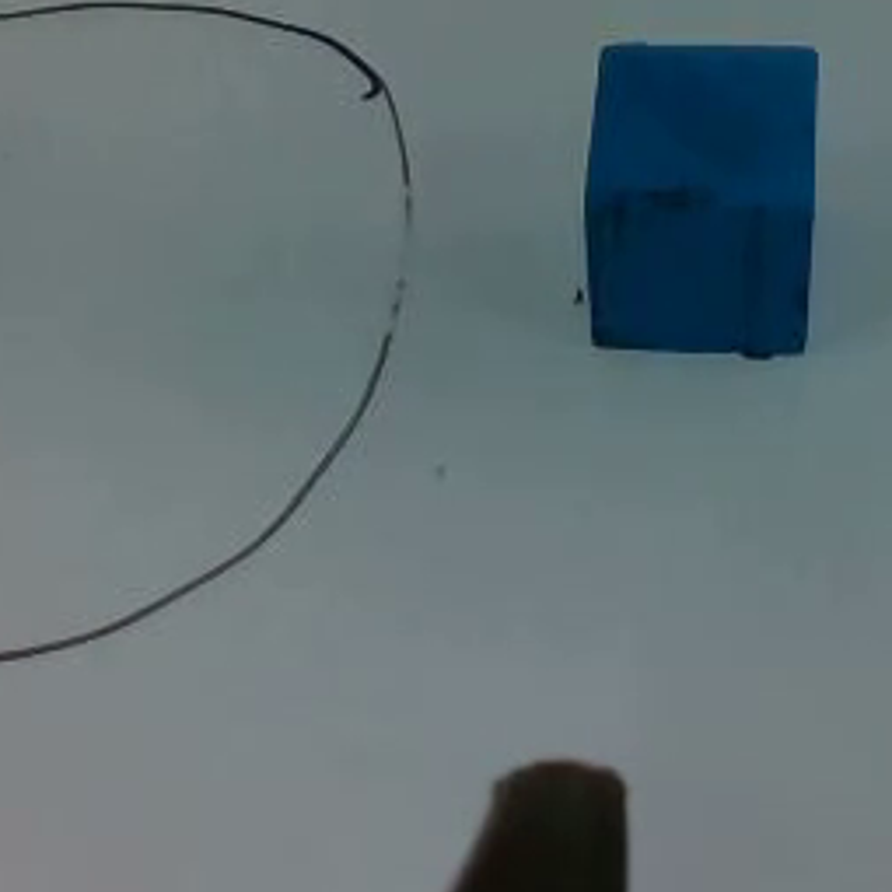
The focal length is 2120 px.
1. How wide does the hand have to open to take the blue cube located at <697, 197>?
4.7 cm
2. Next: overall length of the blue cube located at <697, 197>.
6.7 cm
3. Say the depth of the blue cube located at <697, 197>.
43.6 cm
